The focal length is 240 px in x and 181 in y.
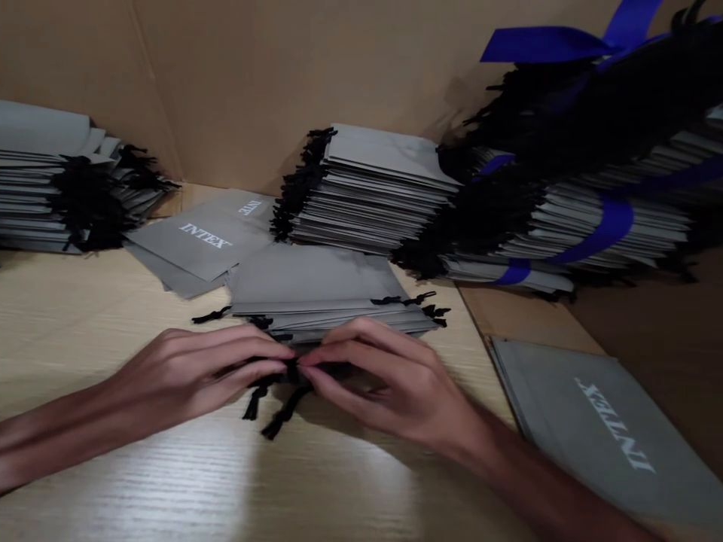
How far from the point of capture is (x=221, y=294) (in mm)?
270

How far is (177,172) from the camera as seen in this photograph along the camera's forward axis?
0.418 meters

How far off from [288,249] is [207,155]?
12.09 inches

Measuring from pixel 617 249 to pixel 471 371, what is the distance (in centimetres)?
23.2

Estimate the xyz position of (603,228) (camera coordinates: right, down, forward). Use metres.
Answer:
(0.236, -0.057, 0.287)

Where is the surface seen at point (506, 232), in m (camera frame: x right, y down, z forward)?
(0.160, -0.059, 0.306)

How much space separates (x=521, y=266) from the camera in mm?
374

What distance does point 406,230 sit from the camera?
0.351m

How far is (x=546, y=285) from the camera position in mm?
384

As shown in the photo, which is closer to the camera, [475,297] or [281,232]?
[281,232]

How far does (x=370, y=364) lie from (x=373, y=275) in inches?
8.30

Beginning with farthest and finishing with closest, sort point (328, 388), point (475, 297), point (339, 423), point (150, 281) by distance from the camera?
point (475, 297), point (150, 281), point (339, 423), point (328, 388)

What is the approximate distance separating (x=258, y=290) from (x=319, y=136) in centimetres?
34.3

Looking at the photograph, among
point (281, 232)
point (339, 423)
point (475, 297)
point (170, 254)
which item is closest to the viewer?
point (339, 423)

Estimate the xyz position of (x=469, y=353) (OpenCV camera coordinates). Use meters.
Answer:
(0.126, 0.133, 0.319)

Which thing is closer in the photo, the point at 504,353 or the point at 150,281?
the point at 150,281

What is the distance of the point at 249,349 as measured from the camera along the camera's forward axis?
0.529 ft

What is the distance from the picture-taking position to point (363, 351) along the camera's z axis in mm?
169

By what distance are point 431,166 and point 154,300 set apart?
45.4 centimetres

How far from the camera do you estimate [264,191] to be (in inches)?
18.35

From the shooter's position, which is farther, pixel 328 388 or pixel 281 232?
pixel 281 232

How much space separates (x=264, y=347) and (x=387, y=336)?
94 mm

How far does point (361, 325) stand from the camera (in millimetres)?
187
